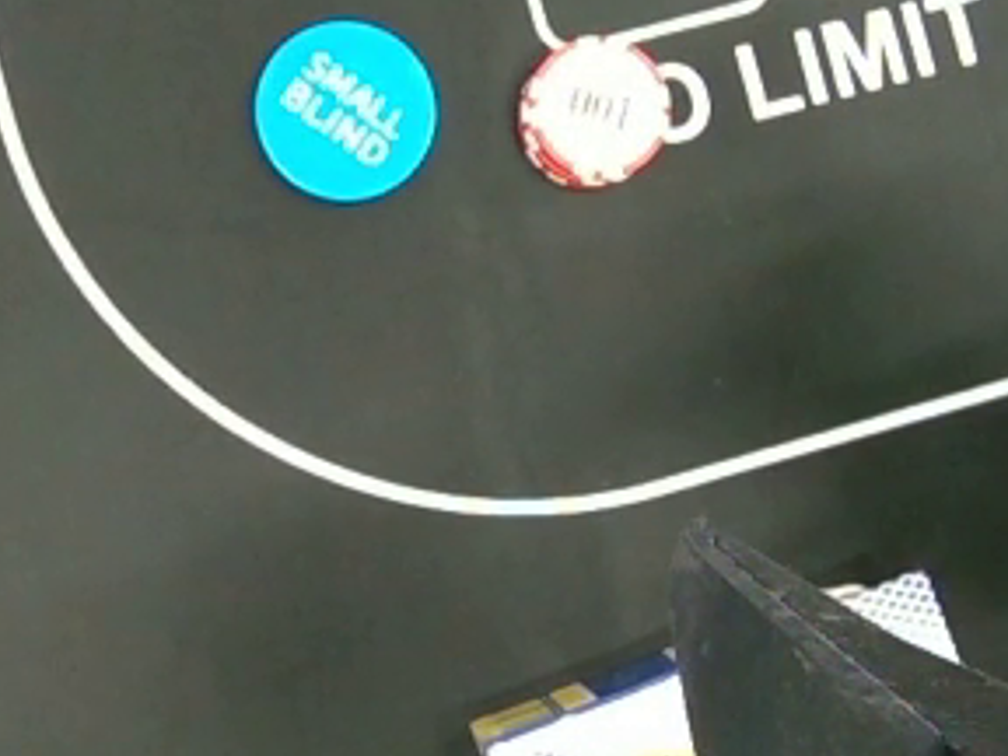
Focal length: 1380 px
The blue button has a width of 0.050 m.
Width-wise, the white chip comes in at 0.042 m.
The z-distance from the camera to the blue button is 0.382 m.
